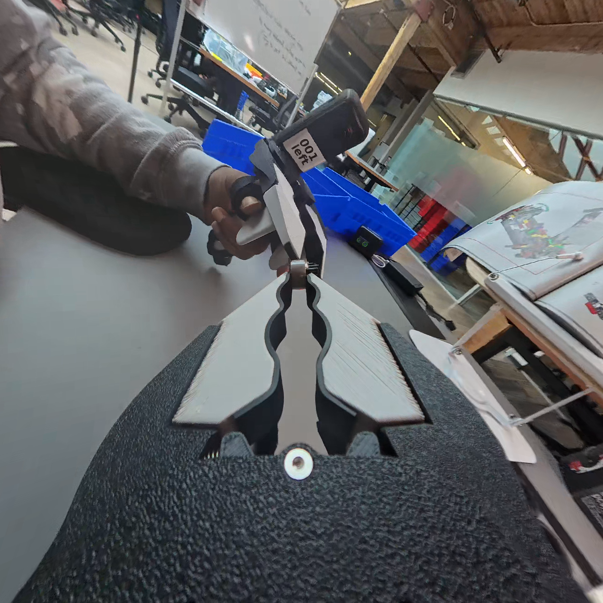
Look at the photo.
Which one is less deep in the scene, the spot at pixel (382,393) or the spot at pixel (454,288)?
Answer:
the spot at pixel (382,393)
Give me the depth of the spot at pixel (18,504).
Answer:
approx. 11.9 cm
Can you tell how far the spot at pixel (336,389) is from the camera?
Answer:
approx. 7.2 cm
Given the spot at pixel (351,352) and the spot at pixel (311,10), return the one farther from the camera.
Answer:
the spot at pixel (311,10)
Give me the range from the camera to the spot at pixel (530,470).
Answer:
approx. 36.7 cm
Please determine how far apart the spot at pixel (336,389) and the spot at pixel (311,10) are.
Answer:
approx. 269.4 cm
